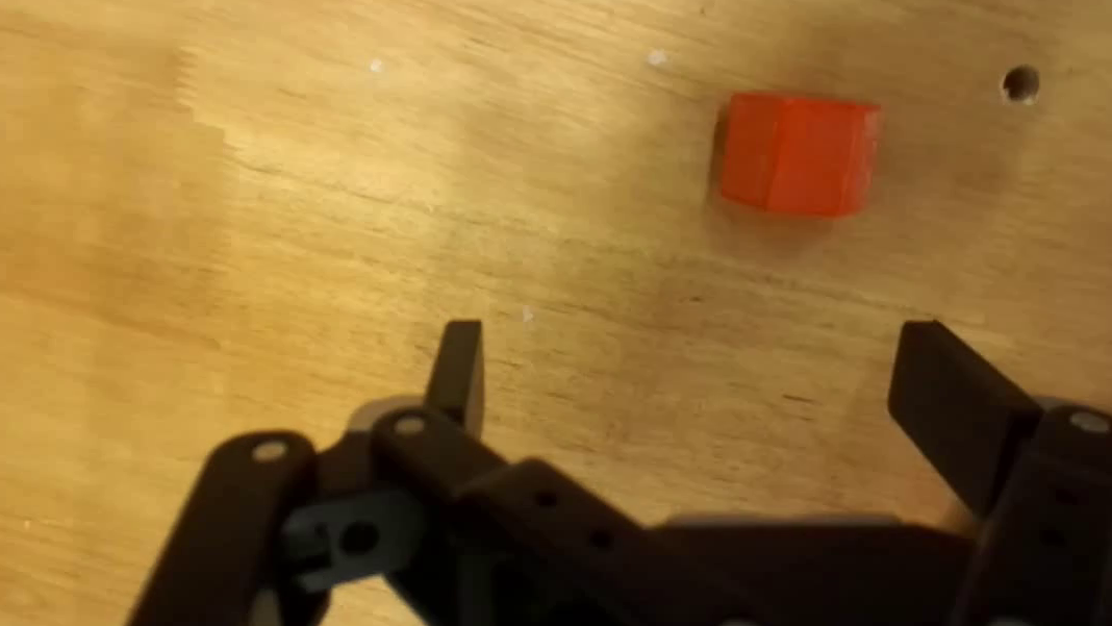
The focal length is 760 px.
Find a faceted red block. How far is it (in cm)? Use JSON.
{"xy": [802, 155], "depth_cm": 19.2}
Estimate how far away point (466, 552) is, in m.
0.094
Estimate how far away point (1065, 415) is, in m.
0.119
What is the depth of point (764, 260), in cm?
23.6
